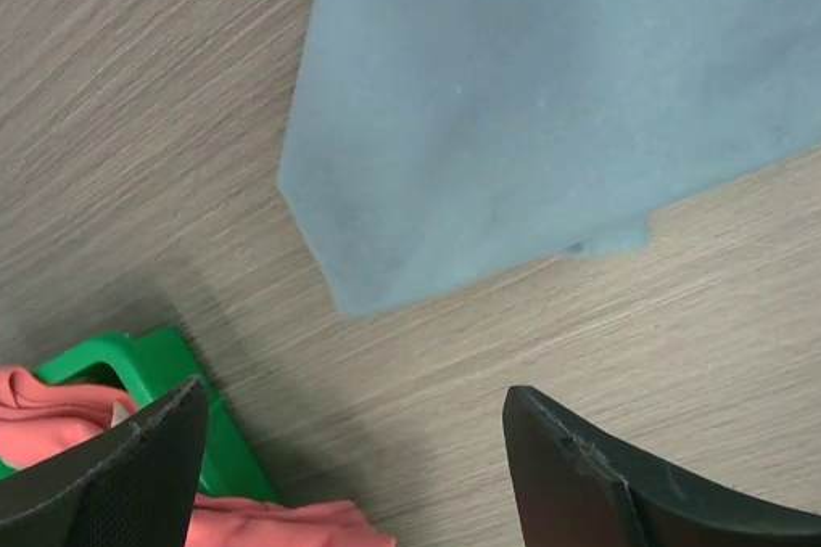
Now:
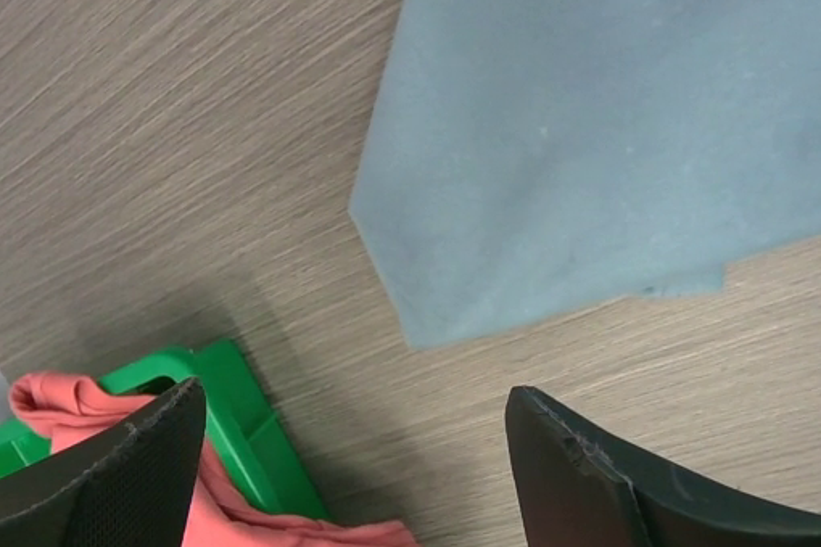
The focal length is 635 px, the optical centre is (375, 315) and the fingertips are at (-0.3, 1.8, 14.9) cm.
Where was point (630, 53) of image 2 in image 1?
[537, 7]
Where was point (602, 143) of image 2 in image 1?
[516, 98]
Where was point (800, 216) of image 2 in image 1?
[710, 162]
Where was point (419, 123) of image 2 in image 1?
[340, 91]
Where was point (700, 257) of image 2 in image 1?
[620, 209]
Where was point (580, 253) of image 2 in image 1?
[503, 211]
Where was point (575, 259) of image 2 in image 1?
[499, 218]
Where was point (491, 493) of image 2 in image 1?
[442, 467]
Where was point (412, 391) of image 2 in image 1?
[357, 368]
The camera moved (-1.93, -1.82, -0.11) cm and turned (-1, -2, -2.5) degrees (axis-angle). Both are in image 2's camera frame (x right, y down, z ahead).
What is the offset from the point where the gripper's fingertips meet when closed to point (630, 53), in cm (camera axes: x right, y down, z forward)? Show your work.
Same point in image 1: (537, 7)
Lens distortion: small
Corrected for the turn = (537, 7) rotated by (1, 2, 2.5) degrees = (576, -2)
Disparity in y = -2 - 53 = -55 px
Pixels from centre = -2 - 315 = -317 px
Depth = (focal length * move down - pixels from centre * move ahead) / disparity = (635 * (-1.82) - (-317) * (-0.11)) / (-55) = (-1155.7 - 34.87) / (-55) = -1190.57 / (-55) = 21.6 cm
Right of the camera: about 8.8 cm
Down from the camera: about -9.0 cm
Offset = (right, down, depth) - fingertips = (8.8, -9.0, 21.6) - (-0.3, 1.8, 14.9) = (9.1, -10.8, 6.7) cm
Would closing now pinch that exact spot? no
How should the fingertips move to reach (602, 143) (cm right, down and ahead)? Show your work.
Same point in image 1: (516, 98)
Lens distortion: small
Corrected for the turn = (516, 98) rotated by (1, 2, 2.5) degrees = (550, 91)
Disparity in x = 550 - 602 = -52 px
Pixels from centre = 550 - 375 = 175 px
Depth = (focal length * move right - pixels from centre * move ahead) / disparity = (635 * (-1.93) - 175 * (-0.11)) / (-52) = (-1225.55 - (-19.25)) / (-52) = -1206.3 / (-52) = 23.2 cm
Right of the camera = (x - centre x) * depth / focal length = (602 - 375) * 23.2 / 635 = 8.3 cm
Down from the camera = (y - centre y) * depth / focal length = (143 - 315) * 23.2 / 635 = -6.3 cm
Offset = (right, down, depth) - fingertips = (8.3, -6.3, 23.2) - (-0.3, 1.8, 14.9) = (8.6, -8.1, 8.3) cm
Would closing now pinch that exact spot? no
